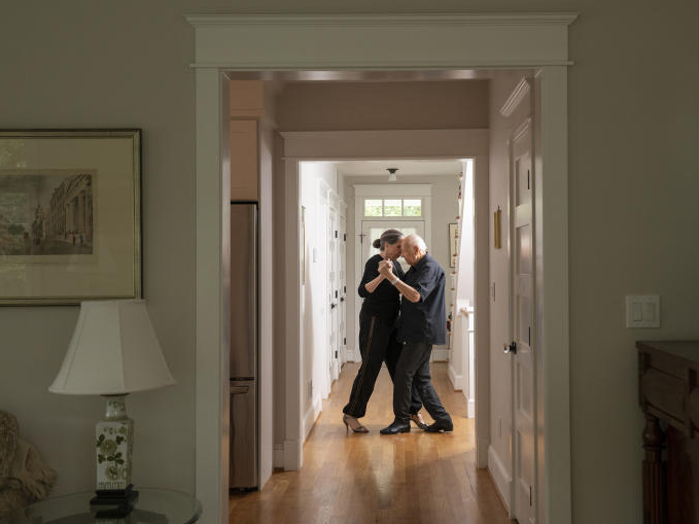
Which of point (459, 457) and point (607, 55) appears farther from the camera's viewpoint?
point (459, 457)

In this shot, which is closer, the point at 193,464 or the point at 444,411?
the point at 193,464

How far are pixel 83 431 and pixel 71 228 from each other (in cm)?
72

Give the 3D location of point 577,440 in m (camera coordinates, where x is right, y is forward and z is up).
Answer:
(0.80, 2.57, -0.63)

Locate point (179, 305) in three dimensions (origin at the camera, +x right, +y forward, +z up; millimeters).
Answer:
(-598, 2661, -152)

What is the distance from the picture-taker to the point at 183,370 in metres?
2.66

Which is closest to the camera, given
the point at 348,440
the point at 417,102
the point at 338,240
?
the point at 417,102

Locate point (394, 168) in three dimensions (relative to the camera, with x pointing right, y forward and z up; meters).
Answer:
(0.55, 8.86, 1.13)

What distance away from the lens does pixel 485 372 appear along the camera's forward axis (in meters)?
4.67

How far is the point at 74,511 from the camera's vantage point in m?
2.38

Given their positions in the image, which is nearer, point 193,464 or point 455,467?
point 193,464

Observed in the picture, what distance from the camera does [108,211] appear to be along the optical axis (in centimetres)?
266

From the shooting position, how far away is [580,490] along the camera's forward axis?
2.57 metres

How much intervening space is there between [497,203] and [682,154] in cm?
179

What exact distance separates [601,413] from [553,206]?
29.4 inches

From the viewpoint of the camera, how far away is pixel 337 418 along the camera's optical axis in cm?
645

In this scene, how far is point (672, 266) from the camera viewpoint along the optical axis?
8.36ft

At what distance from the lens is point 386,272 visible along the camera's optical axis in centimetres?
573

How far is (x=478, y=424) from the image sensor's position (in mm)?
4767

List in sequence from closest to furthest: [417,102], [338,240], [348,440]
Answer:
[417,102] < [348,440] < [338,240]

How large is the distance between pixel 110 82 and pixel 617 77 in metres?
1.81

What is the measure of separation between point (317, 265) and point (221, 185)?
375 centimetres

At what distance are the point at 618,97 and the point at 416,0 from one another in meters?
0.80
